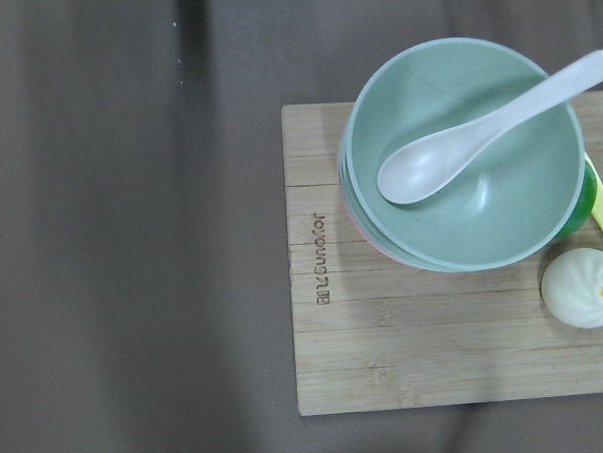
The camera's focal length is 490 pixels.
Need depth of point x=484, y=230 from the camera. Report lengths in centimetres.
~31.2 centimetres.
Can you see whether point x=460, y=265 or point x=316, y=252 is farther from the camera?
Point x=316, y=252.
For the log: distance between point x=476, y=11 and point x=460, y=265? Report lengths in centimetres.
~24.1 centimetres.
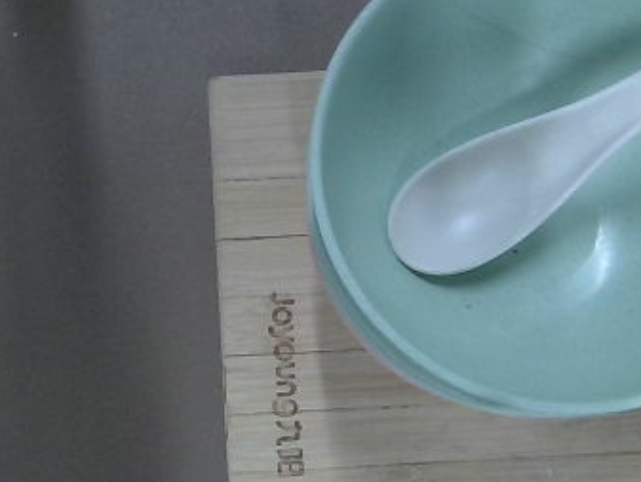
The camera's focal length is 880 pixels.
Need depth of point x=407, y=31 from the camera. Report lengths in centimetres.
~26.6 centimetres.
For the log: distance between point x=145, y=446 and point x=407, y=31? Report lengths in centimetres.
~18.5 centimetres.
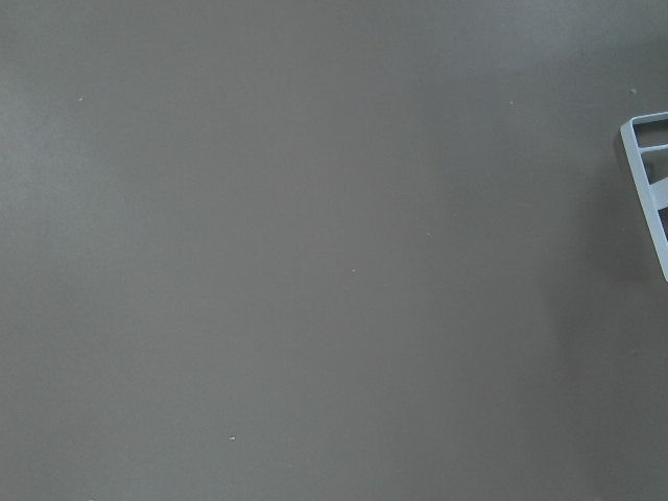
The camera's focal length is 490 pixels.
Need depth of point x=265, y=61 from the camera. Report lengths in centimetres.
~39.7 centimetres.
For the log: distance between point x=435, y=54 and point x=87, y=169? Report lengths in centimetres.
~29.5 centimetres.
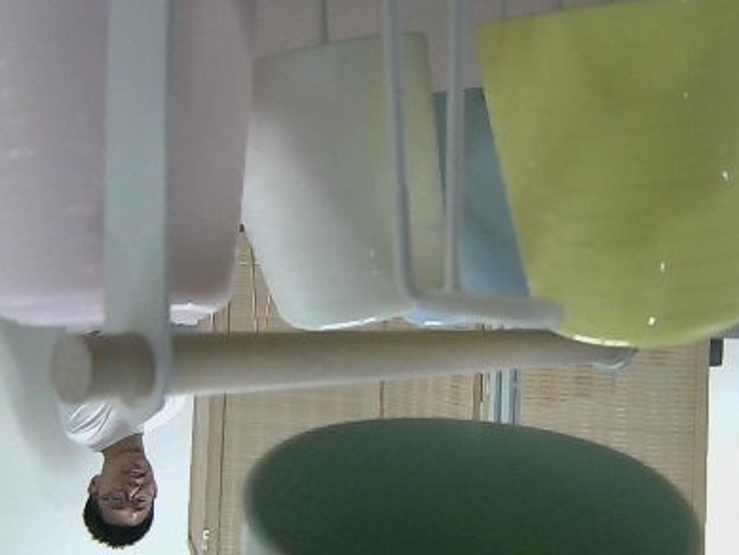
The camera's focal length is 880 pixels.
Need depth of point x=686, y=544 from the camera. Report lengths in centimetres.
~14.5 centimetres.
For the log: distance between point x=413, y=122 and point x=631, y=61? Report lengths in centimetres.
~7.7 centimetres.
